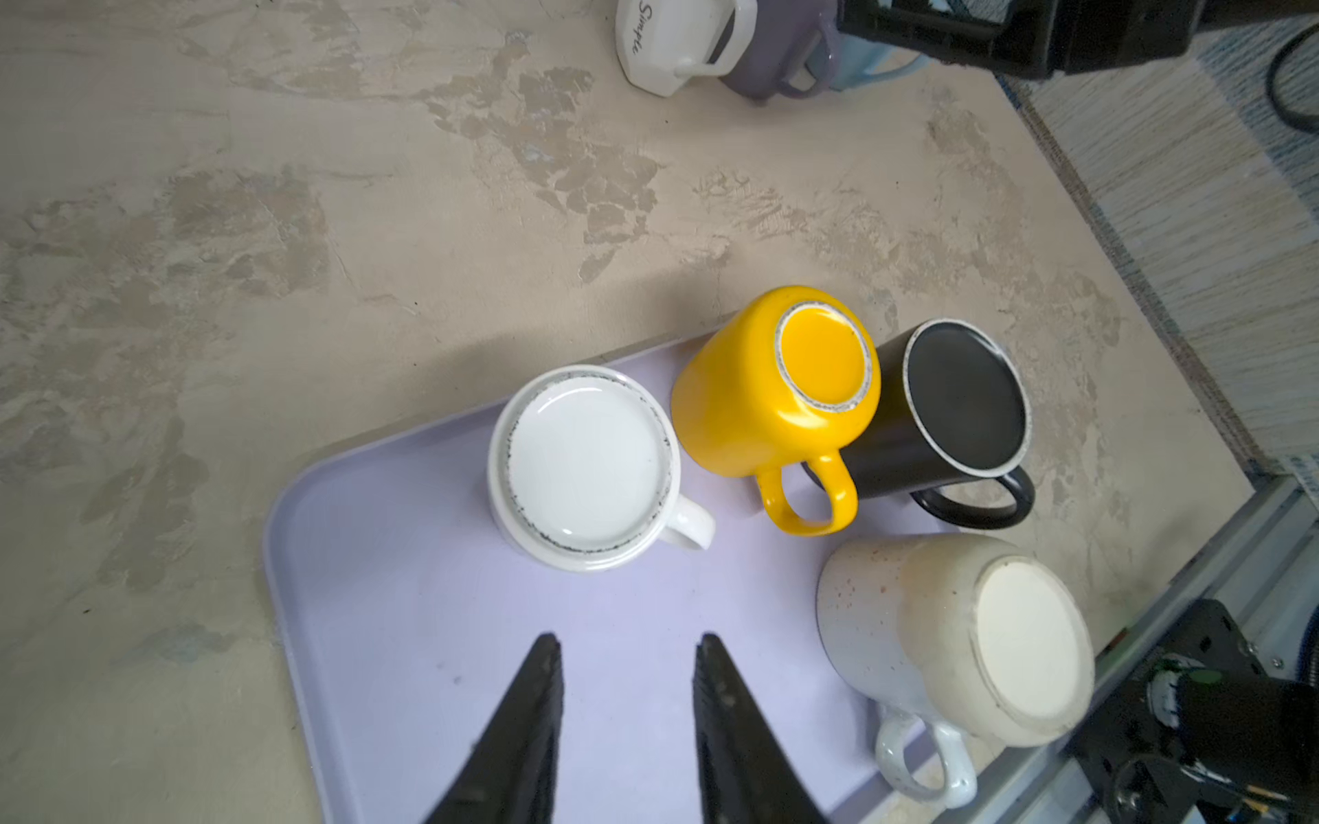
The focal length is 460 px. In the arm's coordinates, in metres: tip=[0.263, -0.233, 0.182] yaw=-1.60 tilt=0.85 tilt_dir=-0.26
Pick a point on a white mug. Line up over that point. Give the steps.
White mug: pixel (584, 467)
Spot straight below the gripper: (550, 614)
Offset right in the picture ≈ 0.002 m
Offset up in the picture ≈ 0.057 m
Picture right, in the arm's axes = (cos(yaw), sin(yaw)) = (cos(-1.60), sin(-1.60)) = (-0.029, -1.000)
Picture up, in the arm's axes = (-sin(yaw), cos(yaw)) = (1.000, -0.029)
Move = offset right × picture right + offset up × picture up = 0.002 × (-0.029, -1.000) + 0.057 × (1.000, -0.029) = (0.057, -0.004) m
New position = tip + move = (0.263, -0.233) + (0.057, -0.004) = (0.320, -0.237) m
Distance to move = √(0.057² + (-0.004)²) = 0.057 m
Lined up already (within 0.02 m)? 0.057 ≥ 0.02, so no
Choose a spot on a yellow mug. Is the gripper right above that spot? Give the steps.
Yellow mug: pixel (771, 385)
Spot straight below the gripper: (550, 614)
Offset right in the picture ≈ 0.083 m
Offset up in the picture ≈ 0.091 m
Picture right, in the arm's axes = (cos(yaw), sin(yaw)) = (cos(-1.60), sin(-1.60)) = (-0.029, -1.000)
Picture up, in the arm's axes = (-sin(yaw), cos(yaw)) = (1.000, -0.029)
Move = offset right × picture right + offset up × picture up = 0.083 × (-0.029, -1.000) + 0.091 × (1.000, -0.029) = (0.089, -0.086) m
New position = tip + move = (0.263, -0.233) + (0.089, -0.086) = (0.352, -0.319) m
Distance to move = √(0.089² + (-0.086)²) = 0.124 m
Lined up (within 0.02 m)? 0.124 ≥ 0.02, so no
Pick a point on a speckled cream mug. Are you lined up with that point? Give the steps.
Speckled cream mug: pixel (949, 627)
Spot straight below the gripper: (550, 614)
Offset right in the picture ≈ 0.167 m
Offset up in the picture ≈ -0.003 m
Picture right, in the arm's axes = (cos(yaw), sin(yaw)) = (cos(-1.60), sin(-1.60)) = (-0.029, -1.000)
Picture up, in the arm's axes = (-sin(yaw), cos(yaw)) = (1.000, -0.029)
Move = offset right × picture right + offset up × picture up = 0.167 × (-0.029, -1.000) + (-0.003) × (1.000, -0.029) = (-0.008, -0.167) m
New position = tip + move = (0.263, -0.233) + (-0.008, -0.167) = (0.255, -0.400) m
Distance to move = √((-0.008)² + (-0.167)²) = 0.167 m
Lined up (within 0.02 m)? 0.167 ≥ 0.02, so no
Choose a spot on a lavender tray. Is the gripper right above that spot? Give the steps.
Lavender tray: pixel (399, 643)
Spot straight below the gripper: (550, 614)
Offset right in the picture ≈ -0.072 m
Offset up in the picture ≈ -0.010 m
Picture right, in the arm's axes = (cos(yaw), sin(yaw)) = (cos(-1.60), sin(-1.60)) = (-0.029, -1.000)
Picture up, in the arm's axes = (-sin(yaw), cos(yaw)) = (1.000, -0.029)
Move = offset right × picture right + offset up × picture up = -0.072 × (-0.029, -1.000) + (-0.010) × (1.000, -0.029) = (-0.008, 0.072) m
New position = tip + move = (0.263, -0.233) + (-0.008, 0.072) = (0.255, -0.161) m
Distance to move = √((-0.008)² + 0.072²) = 0.072 m
Lined up (within 0.02 m)? 0.072 ≥ 0.02, so no
